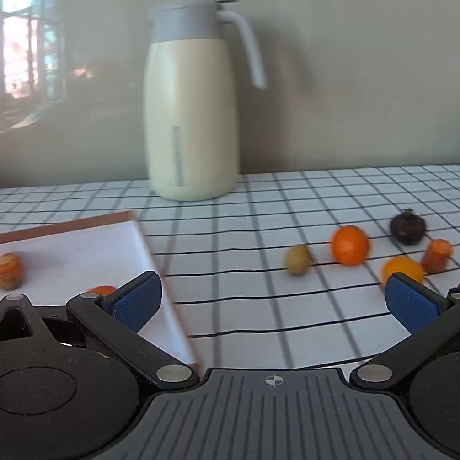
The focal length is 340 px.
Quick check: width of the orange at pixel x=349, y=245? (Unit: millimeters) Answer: 39 millimeters.
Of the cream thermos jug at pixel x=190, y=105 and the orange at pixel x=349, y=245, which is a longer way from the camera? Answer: The cream thermos jug.
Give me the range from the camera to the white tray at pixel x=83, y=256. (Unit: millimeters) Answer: 304 millimeters.
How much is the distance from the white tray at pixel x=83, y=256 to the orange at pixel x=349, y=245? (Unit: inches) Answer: 10 inches.
